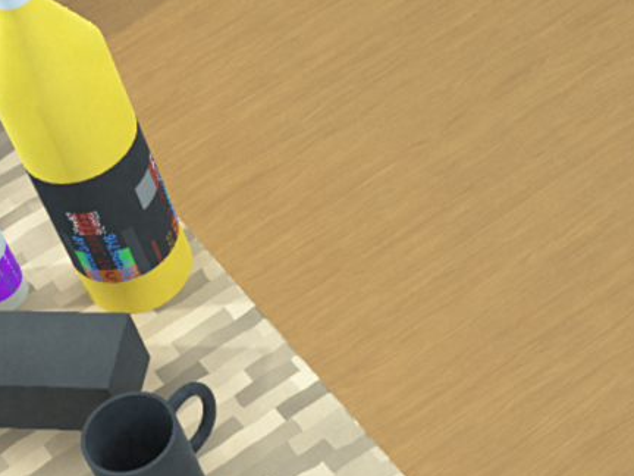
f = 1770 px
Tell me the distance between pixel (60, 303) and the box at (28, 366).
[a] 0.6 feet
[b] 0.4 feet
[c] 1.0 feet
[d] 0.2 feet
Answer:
b
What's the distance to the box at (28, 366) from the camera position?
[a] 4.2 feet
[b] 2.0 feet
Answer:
a
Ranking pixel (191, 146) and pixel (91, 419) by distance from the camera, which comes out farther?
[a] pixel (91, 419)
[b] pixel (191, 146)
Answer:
b
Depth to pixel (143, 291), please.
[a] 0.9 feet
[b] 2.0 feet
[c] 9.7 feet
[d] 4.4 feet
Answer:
d
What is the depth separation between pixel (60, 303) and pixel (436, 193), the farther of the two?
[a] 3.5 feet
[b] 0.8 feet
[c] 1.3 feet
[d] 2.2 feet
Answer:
a
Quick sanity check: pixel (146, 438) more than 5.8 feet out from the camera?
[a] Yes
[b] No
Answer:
b
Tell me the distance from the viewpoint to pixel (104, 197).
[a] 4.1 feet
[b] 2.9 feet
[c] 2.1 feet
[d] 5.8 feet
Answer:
a
